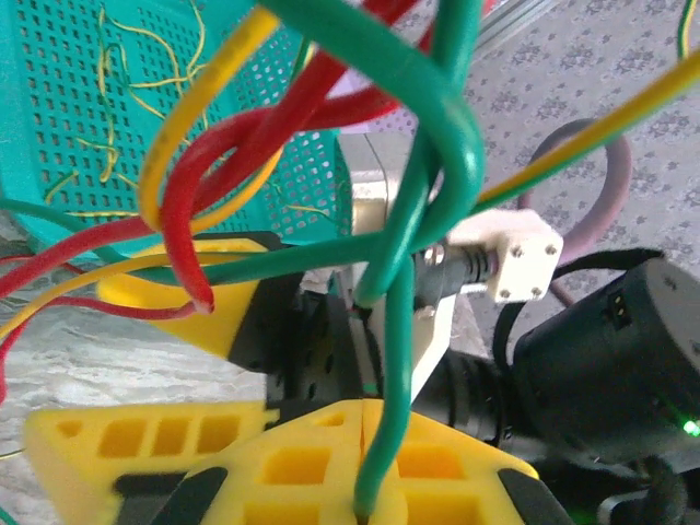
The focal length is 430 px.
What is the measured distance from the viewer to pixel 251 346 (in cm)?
18.7

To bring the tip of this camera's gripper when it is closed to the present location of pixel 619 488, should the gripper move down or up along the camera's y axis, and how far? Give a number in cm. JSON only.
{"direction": "down", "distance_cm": 5.4}

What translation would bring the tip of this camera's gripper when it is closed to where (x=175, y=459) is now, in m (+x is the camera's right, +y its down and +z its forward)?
(-0.044, 0.012, 0.009)

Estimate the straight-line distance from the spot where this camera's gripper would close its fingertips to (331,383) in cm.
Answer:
3.8

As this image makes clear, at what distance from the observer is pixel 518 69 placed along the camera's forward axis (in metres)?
0.764

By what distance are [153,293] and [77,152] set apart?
21.2cm

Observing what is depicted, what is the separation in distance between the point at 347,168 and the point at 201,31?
42.1 cm

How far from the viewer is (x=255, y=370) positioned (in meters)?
0.196

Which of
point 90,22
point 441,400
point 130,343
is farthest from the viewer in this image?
point 90,22

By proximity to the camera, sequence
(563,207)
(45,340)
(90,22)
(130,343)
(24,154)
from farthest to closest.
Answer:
(563,207) → (90,22) → (130,343) → (45,340) → (24,154)

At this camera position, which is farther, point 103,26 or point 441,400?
point 103,26

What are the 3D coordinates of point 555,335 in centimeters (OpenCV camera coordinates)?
(7.1, 2.6, 15.2)

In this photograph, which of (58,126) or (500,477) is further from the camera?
(58,126)

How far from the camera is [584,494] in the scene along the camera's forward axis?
0.172 m

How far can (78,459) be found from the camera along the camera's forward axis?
9.8 centimetres

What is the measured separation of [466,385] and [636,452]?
0.189ft

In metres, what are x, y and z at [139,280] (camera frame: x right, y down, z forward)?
(-0.083, 0.007, 0.165)

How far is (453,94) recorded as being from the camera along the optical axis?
0.139ft

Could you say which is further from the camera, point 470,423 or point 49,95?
point 49,95

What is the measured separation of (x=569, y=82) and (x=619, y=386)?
72.8cm

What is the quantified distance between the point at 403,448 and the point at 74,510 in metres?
0.080

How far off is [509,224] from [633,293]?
0.172 feet

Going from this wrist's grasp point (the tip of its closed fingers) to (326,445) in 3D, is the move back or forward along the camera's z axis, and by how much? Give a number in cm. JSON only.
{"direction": "back", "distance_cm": 2.3}

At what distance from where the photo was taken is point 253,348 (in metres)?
0.188

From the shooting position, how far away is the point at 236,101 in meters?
0.456

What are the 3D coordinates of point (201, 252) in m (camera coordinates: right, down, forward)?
(-0.060, -0.004, 0.167)

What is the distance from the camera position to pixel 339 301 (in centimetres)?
16.1
